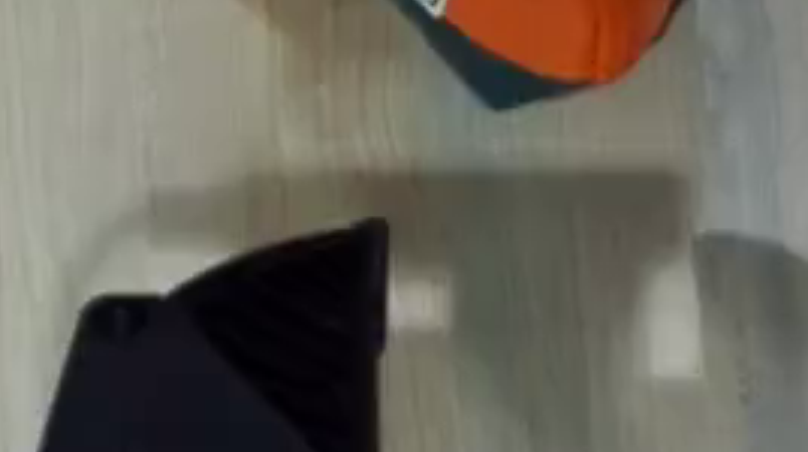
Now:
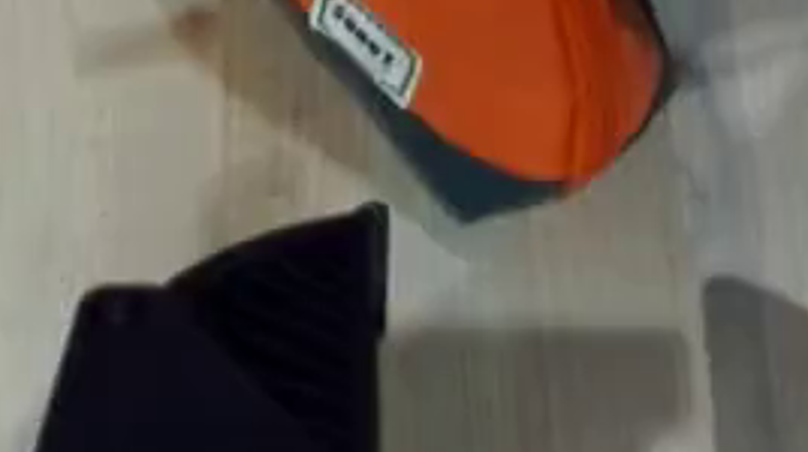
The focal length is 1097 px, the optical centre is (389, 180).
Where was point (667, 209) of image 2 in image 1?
[690, 89]
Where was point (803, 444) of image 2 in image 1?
out of view
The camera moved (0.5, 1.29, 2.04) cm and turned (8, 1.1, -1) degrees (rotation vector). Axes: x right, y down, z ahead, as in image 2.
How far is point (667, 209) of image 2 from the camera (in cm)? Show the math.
Match in image 1: (690, 89)
Lens distortion: small
With the camera's turn undone = (690, 89) rotated by (-8, -1.1, 1) degrees = (667, 248)
Parallax in y = 248 - 209 = 39 px
Pixels from centre = 248 - 180 = 68 px
Depth = (focal length * move down - pixels from centre * move ahead) / parallax = (1097 * 1.29 - 68 * 2.04) / 39 = (1415.13 - 138.72) / 39 = 1276.41 / 39 = 32.7 cm
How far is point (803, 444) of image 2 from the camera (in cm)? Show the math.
Match in image 1: out of view, so can't triangulate
Estimated depth ≈ 31.3 cm
